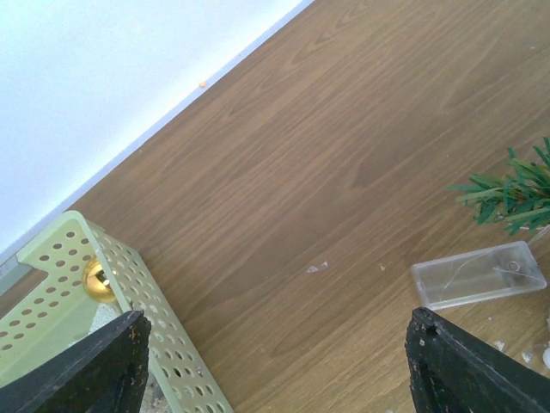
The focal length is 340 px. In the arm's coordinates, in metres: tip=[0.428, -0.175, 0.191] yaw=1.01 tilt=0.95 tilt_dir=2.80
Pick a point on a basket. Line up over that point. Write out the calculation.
Basket: pixel (52, 317)
Spot straight below the gripper: (350, 361)
Gap right in the picture ~ -0.283 m
Gap up in the picture ~ 0.046 m
Picture right, in the arm's axes = (cos(yaw), sin(yaw)) = (cos(1.01), sin(1.01)) = (0.532, 0.847)
Picture up, in the arm's axes = (-sin(yaw), cos(yaw)) = (-0.847, 0.532)
Move = gap right * picture right + gap up * picture up = -0.283 * (0.532, 0.847) + 0.046 * (-0.847, 0.532) = (-0.190, -0.215) m
Target = tip + move = (0.428, -0.175) + (-0.190, -0.215) = (0.238, -0.390) m
Distance to move = sqrt((-0.190)**2 + (-0.215)**2) = 0.287 m
Lined up before moving (within 0.02 m)? 0.287 >= 0.02, so no
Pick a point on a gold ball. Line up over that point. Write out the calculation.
Gold ball: pixel (96, 286)
Spot straight below the gripper: (350, 361)
Gap right in the picture ~ -0.209 m
Gap up in the picture ~ 0.065 m
Picture right, in the arm's axes = (cos(yaw), sin(yaw)) = (cos(1.01), sin(1.01)) = (0.532, 0.847)
Picture up, in the arm's axes = (-sin(yaw), cos(yaw)) = (-0.847, 0.532)
Move = gap right * picture right + gap up * picture up = -0.209 * (0.532, 0.847) + 0.065 * (-0.847, 0.532) = (-0.166, -0.142) m
Target = tip + move = (0.428, -0.175) + (-0.166, -0.142) = (0.262, -0.317) m
Distance to move = sqrt((-0.166)**2 + (-0.142)**2) = 0.218 m
Lined up before moving (within 0.02 m)? 0.218 >= 0.02, so no
